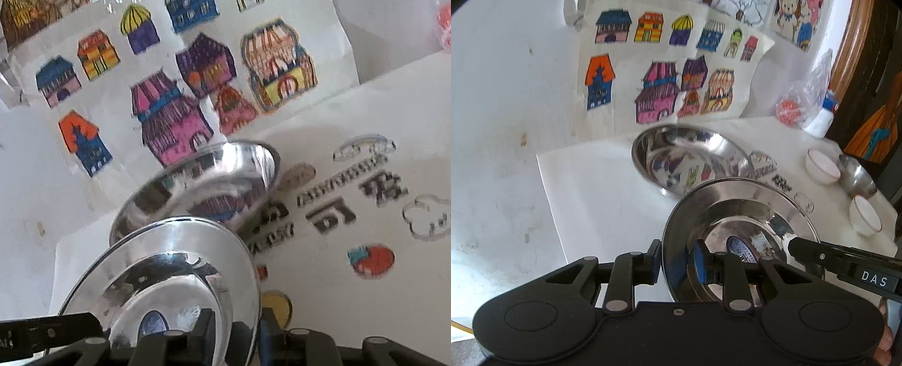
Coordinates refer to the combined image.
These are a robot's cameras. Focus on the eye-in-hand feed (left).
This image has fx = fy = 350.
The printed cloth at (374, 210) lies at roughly 25 centimetres from the camera.
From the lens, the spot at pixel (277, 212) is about 30 centimetres away.
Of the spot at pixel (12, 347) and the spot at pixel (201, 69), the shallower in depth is the spot at pixel (12, 347).
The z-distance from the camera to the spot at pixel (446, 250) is 19 centimetres.
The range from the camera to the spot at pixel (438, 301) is 16 centimetres.
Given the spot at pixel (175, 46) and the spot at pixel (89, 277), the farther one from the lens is the spot at pixel (175, 46).
